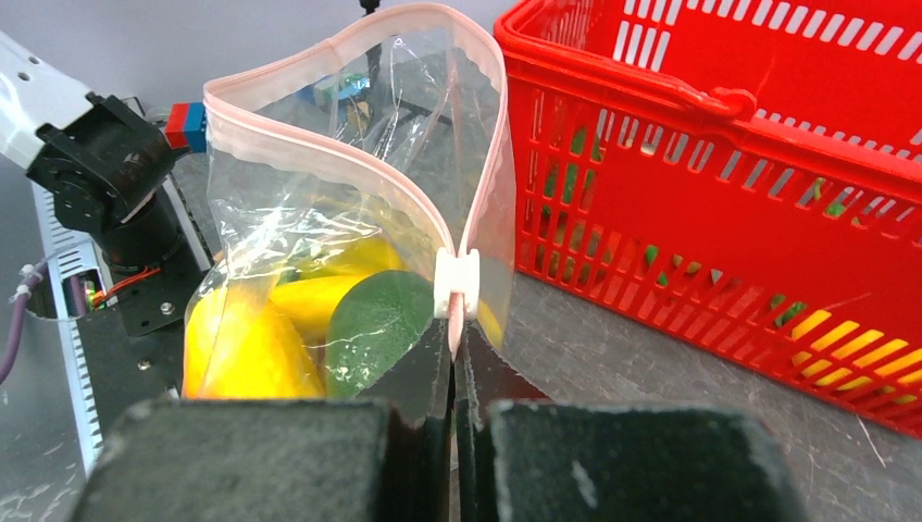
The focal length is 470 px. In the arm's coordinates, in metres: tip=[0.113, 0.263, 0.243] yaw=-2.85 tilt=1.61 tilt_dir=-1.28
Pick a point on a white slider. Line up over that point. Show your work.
White slider: pixel (457, 281)
Going straight down, the gripper lands at: (453, 315)
Error right in the picture ≈ 0.000 m
Error up in the picture ≈ -0.007 m (measured in the arm's xy plane; from this camera angle, the point appears above the landing spot)
Picture right, in the arm's axes = (cos(yaw), sin(yaw)) = (cos(-2.85), sin(-2.85)) = (-0.958, -0.287)
Picture up, in the arm's axes = (-sin(yaw), cos(yaw)) = (0.287, -0.958)
Move = error right × picture right + error up × picture up = 0.000 × (-0.958, -0.287) + (-0.007) × (0.287, -0.958) = (-0.002, 0.007) m
New position = tip + move = (0.113, 0.263) + (-0.002, 0.007) = (0.111, 0.270) m
Length of the move = √((-0.002)² + 0.007²) = 0.007 m
Already lined up (within 0.02 m)? 0.007 < 0.02, so yes
